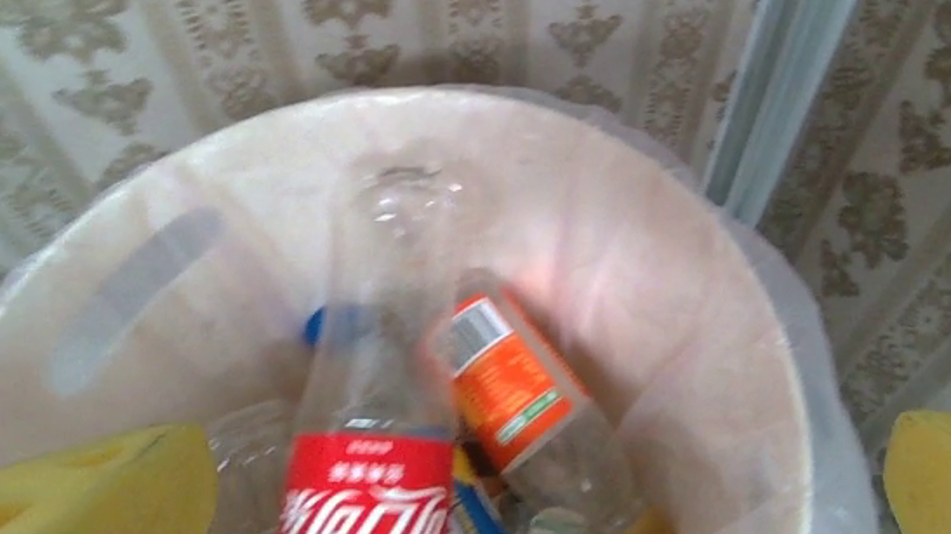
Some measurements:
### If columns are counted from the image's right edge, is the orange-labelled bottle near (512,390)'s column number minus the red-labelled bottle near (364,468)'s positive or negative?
Negative.

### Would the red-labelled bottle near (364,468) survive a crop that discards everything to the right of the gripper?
Yes.

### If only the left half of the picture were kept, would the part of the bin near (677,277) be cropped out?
Yes.

